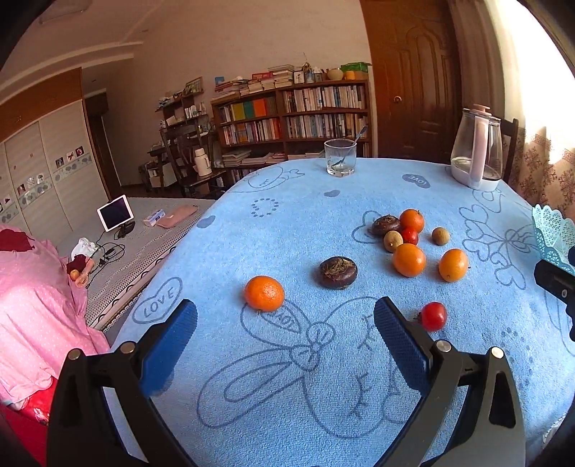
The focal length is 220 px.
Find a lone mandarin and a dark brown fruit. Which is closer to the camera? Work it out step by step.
Lone mandarin: at (264, 293), depth ≈ 20.3 cm
Dark brown fruit: at (338, 272), depth ≈ 22.5 cm
Compare the depths: 20.3 < 22.5
Closer to the camera: lone mandarin
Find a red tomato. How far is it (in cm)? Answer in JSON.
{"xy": [434, 315], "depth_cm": 15.9}
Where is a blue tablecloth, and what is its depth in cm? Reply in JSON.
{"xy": [288, 388], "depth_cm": 14.7}
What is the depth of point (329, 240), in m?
0.30
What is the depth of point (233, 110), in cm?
207.5
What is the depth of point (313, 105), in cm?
172.4
